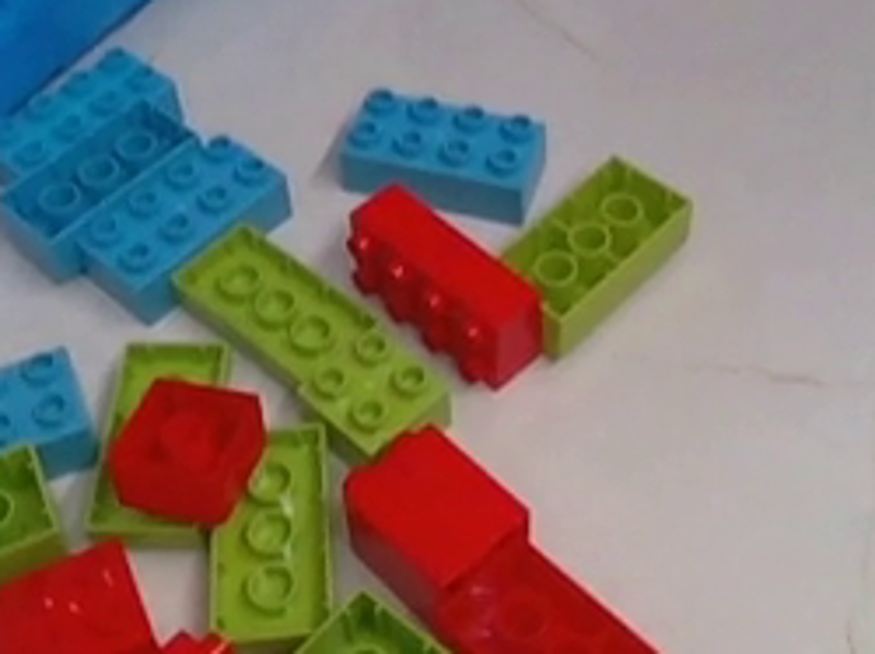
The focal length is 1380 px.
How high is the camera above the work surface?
34.1cm
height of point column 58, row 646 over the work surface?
1.7cm
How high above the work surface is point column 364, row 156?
1.8cm
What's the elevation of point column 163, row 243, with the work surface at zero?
1.9cm
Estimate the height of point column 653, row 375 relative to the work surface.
0.0cm
